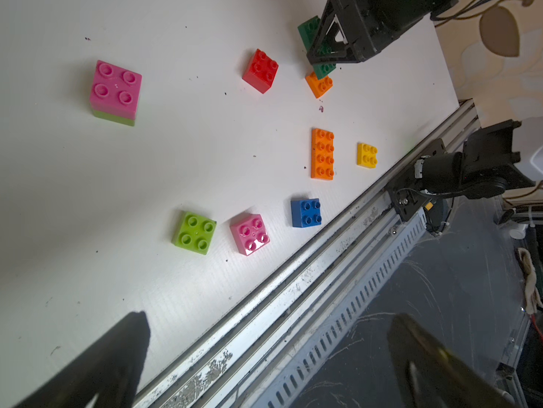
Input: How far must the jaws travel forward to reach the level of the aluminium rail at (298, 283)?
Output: around 0.159 m
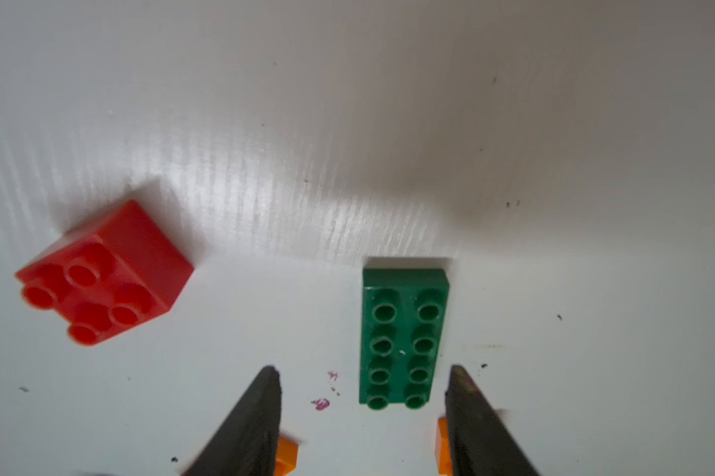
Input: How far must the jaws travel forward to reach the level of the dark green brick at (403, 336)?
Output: around 0.031 m
